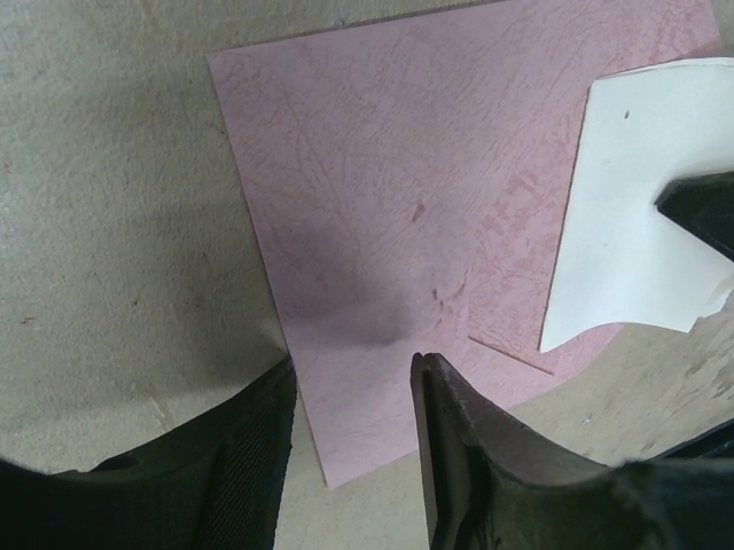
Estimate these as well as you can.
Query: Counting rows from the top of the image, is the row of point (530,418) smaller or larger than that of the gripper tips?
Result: Larger.
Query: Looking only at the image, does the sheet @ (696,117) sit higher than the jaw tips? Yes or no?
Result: Yes.
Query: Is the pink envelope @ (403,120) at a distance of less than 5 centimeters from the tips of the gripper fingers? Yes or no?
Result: No.
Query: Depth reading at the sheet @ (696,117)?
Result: Roughly 15.4 centimeters.
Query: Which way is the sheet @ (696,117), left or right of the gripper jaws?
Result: Right.
